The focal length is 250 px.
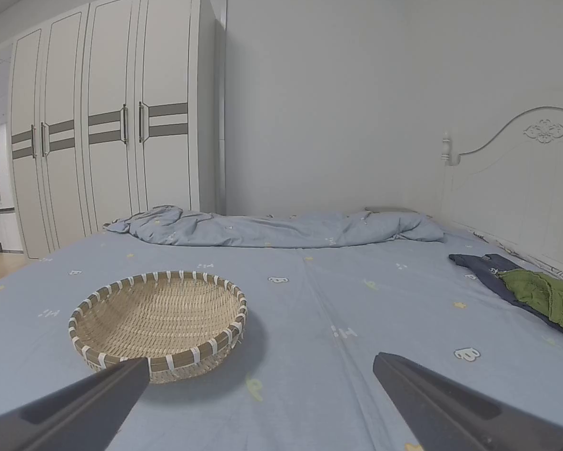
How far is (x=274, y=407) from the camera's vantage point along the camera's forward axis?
10.18 inches

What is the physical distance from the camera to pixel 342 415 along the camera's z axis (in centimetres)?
24.9

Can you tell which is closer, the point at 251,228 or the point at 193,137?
the point at 251,228

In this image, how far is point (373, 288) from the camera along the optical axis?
593mm

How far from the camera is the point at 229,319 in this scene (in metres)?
0.385

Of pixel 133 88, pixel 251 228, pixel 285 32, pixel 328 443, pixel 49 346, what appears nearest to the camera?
pixel 328 443

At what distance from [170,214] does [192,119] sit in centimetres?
58.0

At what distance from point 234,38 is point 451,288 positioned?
207.0 centimetres

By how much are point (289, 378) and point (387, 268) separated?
521 millimetres

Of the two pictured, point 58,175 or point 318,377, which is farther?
point 58,175

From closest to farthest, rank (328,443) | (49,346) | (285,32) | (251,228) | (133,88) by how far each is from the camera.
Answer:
(328,443) → (49,346) → (251,228) → (133,88) → (285,32)

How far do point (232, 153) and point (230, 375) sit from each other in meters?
1.722

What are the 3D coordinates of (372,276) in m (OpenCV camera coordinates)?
(0.255, 0.139, 0.657)

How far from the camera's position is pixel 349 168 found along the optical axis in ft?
6.298

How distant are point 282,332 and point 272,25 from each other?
6.978 feet

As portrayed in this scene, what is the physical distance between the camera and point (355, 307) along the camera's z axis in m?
0.500

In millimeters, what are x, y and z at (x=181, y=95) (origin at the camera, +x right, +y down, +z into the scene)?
(-552, -742, 1241)

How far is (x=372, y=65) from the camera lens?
1.744 meters

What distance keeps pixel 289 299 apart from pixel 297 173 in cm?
148.6

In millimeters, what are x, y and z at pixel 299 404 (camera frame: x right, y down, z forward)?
(26, 223, 265)

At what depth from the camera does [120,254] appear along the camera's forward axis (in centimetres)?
75.5

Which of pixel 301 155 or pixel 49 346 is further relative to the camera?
pixel 301 155

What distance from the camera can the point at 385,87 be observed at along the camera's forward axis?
1.792m
